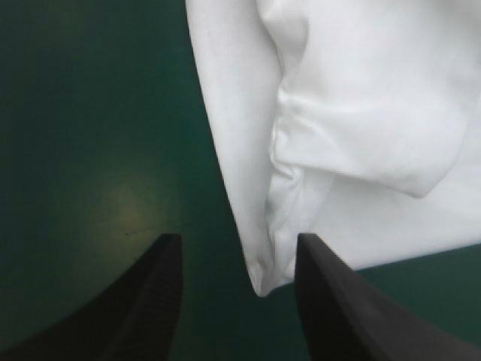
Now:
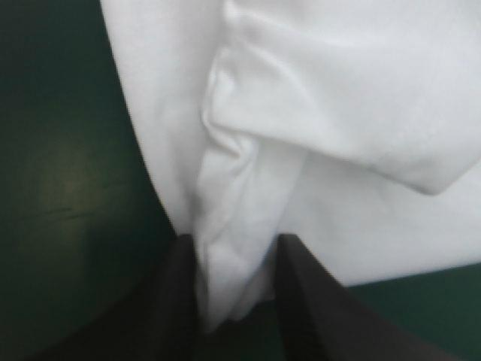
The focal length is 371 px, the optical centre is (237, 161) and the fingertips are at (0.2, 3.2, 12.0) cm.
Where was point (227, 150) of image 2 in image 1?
[285, 175]
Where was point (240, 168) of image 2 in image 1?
[293, 185]
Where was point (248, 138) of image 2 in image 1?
[297, 168]
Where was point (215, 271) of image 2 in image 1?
[279, 247]
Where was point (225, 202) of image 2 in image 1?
[285, 205]
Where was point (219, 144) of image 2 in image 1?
[281, 172]
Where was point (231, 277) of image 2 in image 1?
[288, 252]
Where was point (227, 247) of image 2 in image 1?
[286, 232]
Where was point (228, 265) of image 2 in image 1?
[287, 244]
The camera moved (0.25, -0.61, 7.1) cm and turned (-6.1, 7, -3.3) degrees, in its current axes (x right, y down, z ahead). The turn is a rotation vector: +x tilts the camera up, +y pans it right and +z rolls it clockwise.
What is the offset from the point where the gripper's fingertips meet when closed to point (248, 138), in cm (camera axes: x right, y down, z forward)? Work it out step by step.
Same point in image 1: (297, 168)
Lens distortion: small
Corrected for the turn = (297, 168) rotated by (6.1, -7, 3.3) degrees = (252, 131)
Shift in y = 131 − 138 = -7 px, too small to triangulate
Depth ≈ 10.3 cm
Right of the camera = (x − centre x) × depth ÷ focal length = (248 − 237) × 10.3 ÷ 371 = 0.3 cm
Down from the camera = (y − centre y) × depth ÷ focal length = (138 − 161) × 10.3 ÷ 371 = -0.6 cm
Offset = (right, down, depth) − fingertips = (0.3, -0.6, 10.3) − (0.2, 3.2, 12.0) = (0.1, -3.8, -1.7) cm
Between the fingers? no
